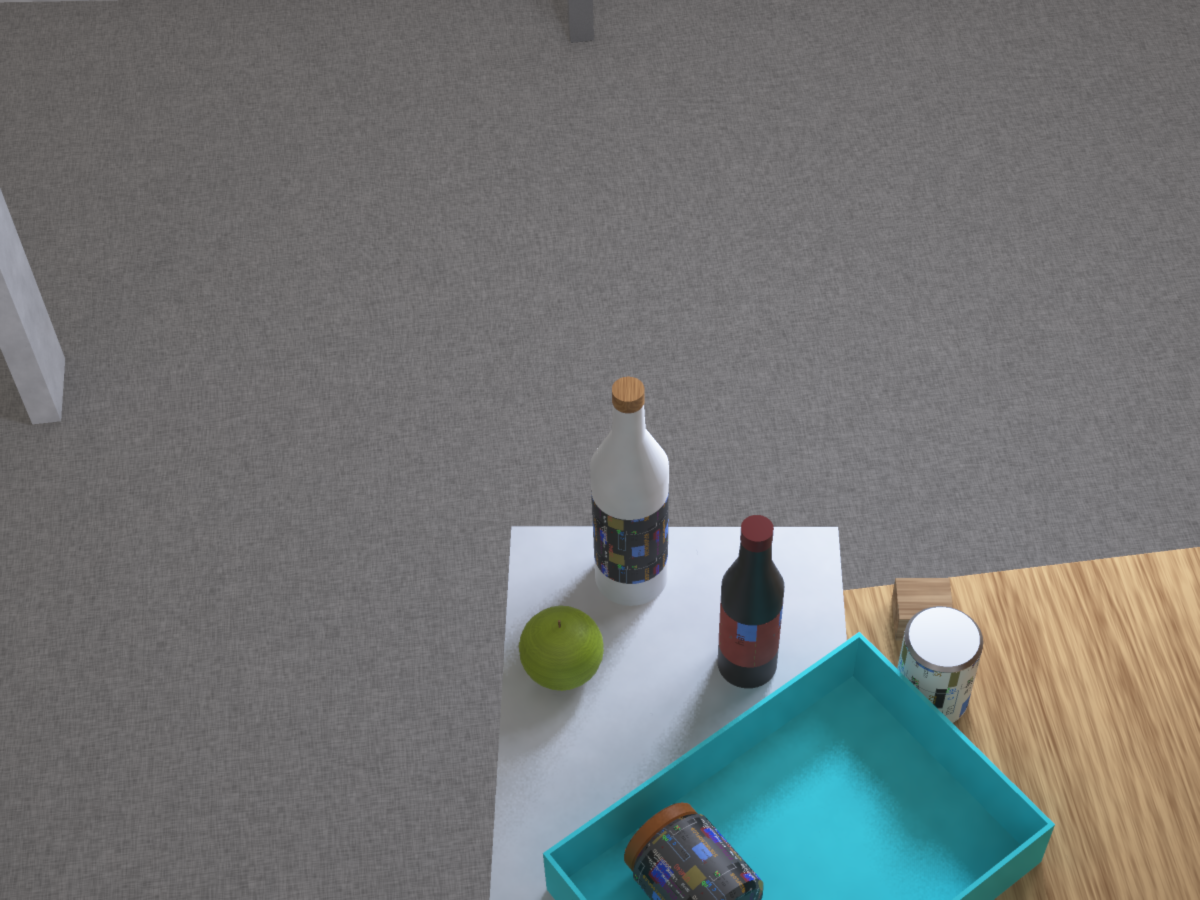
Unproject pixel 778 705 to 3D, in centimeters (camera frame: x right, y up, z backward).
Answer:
(17.1, -24.5, -176.5)

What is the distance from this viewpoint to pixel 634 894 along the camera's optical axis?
66.93 inches

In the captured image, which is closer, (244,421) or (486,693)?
(486,693)

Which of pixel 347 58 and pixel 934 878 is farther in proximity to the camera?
pixel 347 58

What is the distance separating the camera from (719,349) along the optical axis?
3273mm

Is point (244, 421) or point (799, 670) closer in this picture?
point (799, 670)

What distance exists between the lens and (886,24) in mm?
3816

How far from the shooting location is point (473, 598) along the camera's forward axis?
2956mm

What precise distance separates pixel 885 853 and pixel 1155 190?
2128 millimetres

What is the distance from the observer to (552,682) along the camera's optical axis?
1798 millimetres

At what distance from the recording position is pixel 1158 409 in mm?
3165

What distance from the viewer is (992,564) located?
297.3cm

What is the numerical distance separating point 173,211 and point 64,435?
1.830ft

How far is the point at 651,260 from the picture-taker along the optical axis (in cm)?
341.2

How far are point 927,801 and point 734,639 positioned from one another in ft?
0.780

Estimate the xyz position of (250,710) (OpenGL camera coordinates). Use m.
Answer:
(-0.538, -0.401, -2.837)

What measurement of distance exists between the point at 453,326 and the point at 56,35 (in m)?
1.210

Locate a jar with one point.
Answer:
(688, 860)

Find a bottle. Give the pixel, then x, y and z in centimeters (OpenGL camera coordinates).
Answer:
(751, 609), at (14.2, -14.9, -172.7)
